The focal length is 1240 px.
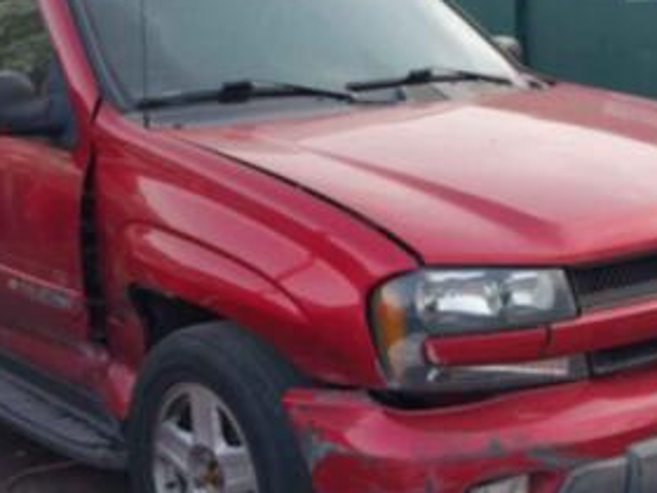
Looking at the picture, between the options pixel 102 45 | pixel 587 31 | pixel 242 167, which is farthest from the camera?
pixel 587 31

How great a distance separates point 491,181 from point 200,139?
2.61 feet

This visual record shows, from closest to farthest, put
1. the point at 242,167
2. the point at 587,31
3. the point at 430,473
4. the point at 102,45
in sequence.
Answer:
the point at 430,473, the point at 242,167, the point at 102,45, the point at 587,31

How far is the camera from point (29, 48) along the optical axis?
3.80m

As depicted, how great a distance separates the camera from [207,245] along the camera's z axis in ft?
9.83

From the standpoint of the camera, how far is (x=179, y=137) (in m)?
3.27

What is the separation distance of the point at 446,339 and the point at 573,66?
438cm

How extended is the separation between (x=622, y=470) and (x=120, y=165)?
1.53 m

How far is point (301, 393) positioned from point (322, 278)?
27cm

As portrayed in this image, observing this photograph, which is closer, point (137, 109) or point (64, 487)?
point (137, 109)

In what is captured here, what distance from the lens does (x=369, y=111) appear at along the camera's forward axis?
354 centimetres

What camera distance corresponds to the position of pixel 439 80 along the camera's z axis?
3.93 metres

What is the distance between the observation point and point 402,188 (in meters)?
2.86

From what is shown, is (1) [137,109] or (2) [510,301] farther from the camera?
(1) [137,109]

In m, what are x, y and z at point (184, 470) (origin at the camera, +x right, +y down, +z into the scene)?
(-0.37, 0.58, 3.19)

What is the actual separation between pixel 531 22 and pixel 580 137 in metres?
3.59

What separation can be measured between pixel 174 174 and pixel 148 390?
56cm

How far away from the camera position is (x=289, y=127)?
132 inches

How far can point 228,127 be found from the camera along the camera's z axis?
337cm

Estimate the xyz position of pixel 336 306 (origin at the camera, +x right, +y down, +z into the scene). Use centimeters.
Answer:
(2, 13, 265)

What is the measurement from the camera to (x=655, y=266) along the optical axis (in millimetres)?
2845

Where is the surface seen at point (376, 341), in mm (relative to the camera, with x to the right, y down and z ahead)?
(102, 201, 2611)

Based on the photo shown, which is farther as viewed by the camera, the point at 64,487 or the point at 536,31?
the point at 536,31
